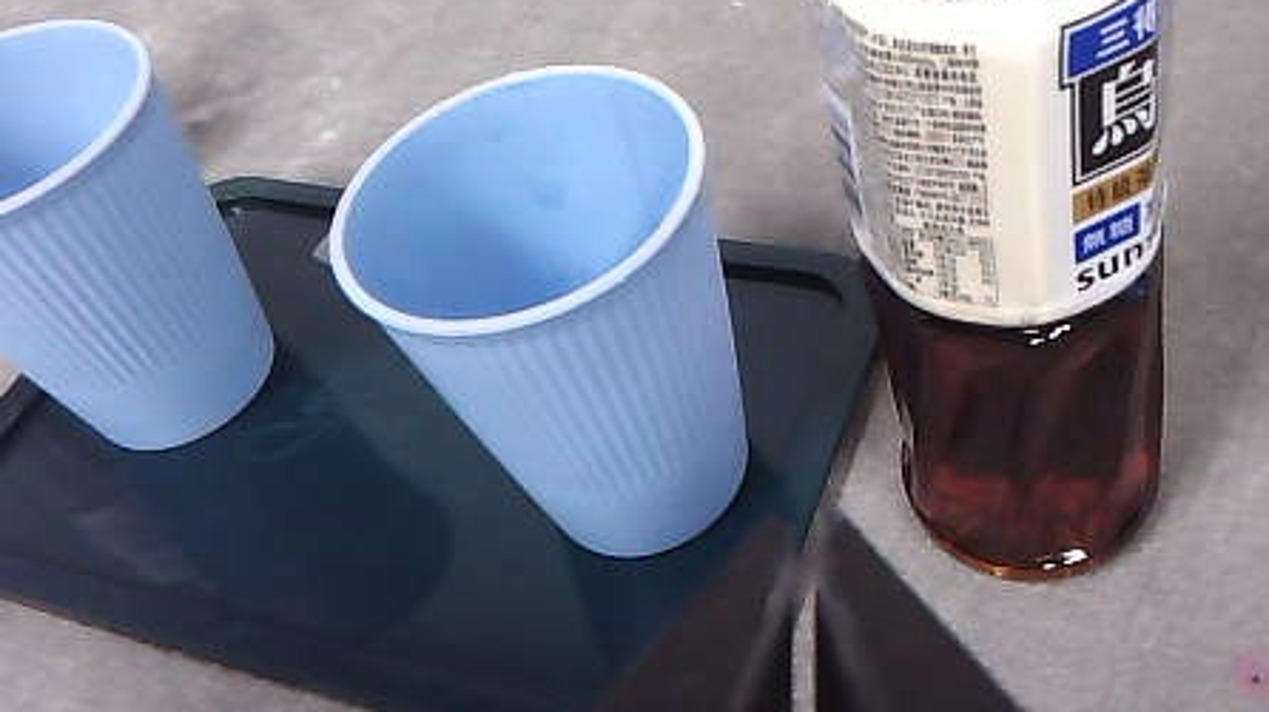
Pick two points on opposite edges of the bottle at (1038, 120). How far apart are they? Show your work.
Physical size ≈ 5.5 cm
Edges: (832, 117), (1156, 123)
Apparent size = sqrt((1156 - 832)^2 + (123 - 117)^2) = 324 px
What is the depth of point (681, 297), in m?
0.27
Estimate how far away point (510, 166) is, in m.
0.32
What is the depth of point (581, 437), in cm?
28.2
